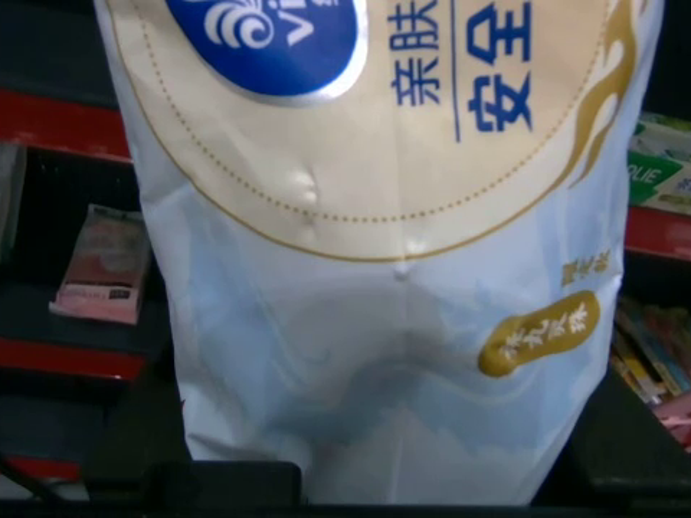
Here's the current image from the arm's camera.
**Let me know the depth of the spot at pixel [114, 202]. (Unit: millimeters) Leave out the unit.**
793

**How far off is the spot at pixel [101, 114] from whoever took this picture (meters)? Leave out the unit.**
0.352

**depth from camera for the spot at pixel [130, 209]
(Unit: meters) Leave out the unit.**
0.797

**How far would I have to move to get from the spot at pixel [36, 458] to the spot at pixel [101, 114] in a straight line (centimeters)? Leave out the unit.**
85.5

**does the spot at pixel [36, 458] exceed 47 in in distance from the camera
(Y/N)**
N

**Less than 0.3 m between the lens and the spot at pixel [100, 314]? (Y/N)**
N

